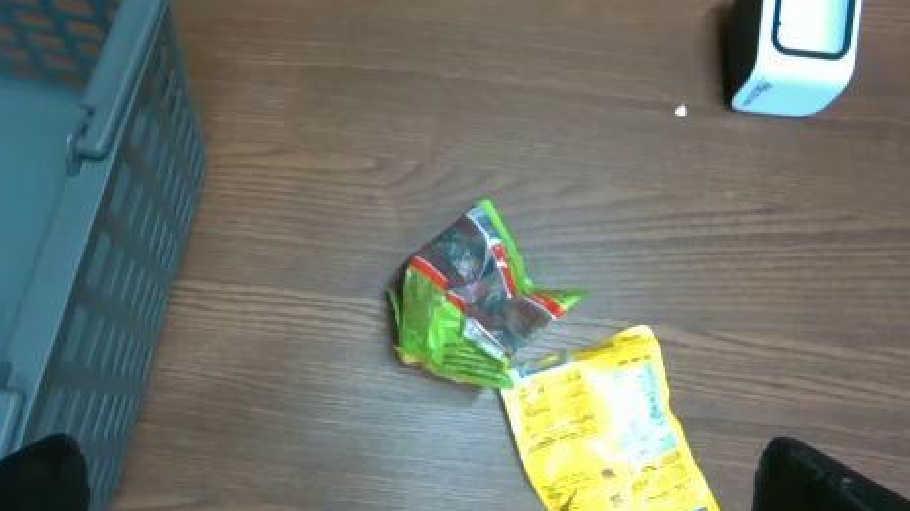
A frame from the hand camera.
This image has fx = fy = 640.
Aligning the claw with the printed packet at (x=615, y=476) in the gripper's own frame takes 15.3 cm to the right and 29.4 cm down.
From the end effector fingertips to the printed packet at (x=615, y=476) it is 43.5 cm.
